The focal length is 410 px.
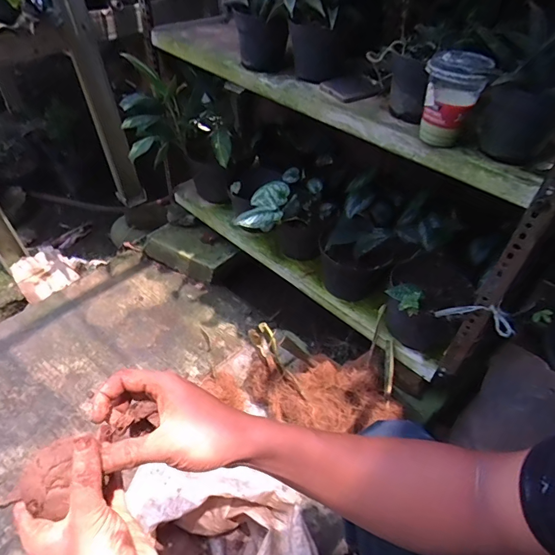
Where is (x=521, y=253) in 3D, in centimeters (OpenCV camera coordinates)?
(37.1, -3.6, 62.0)

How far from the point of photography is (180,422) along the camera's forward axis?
0.345 meters

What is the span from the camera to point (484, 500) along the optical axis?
1.173 ft

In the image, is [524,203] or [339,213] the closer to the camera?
[524,203]

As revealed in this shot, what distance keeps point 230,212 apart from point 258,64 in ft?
1.567

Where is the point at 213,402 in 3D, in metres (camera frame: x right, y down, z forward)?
(-0.057, 0.112, 0.365)

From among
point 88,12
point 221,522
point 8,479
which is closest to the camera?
point 221,522

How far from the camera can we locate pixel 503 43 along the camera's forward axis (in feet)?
1.880

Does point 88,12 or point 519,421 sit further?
point 88,12

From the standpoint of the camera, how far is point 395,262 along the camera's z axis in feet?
2.948

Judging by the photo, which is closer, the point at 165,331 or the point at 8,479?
the point at 8,479

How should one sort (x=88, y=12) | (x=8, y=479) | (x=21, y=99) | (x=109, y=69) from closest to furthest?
(x=8, y=479), (x=88, y=12), (x=109, y=69), (x=21, y=99)

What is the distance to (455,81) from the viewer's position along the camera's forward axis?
55.0cm

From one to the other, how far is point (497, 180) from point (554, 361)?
73.6 cm

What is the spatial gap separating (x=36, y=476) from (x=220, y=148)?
2.974ft

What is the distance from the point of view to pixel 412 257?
2.999ft

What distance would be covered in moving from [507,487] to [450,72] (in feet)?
1.611

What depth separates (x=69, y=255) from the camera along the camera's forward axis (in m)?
1.356

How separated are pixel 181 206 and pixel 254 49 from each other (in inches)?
23.45

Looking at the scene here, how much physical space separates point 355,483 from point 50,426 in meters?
0.805

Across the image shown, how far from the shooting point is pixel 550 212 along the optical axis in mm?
562

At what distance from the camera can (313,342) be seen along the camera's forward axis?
48.57 inches

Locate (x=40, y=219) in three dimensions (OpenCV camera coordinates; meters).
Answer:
(-0.889, -0.217, 1.534)
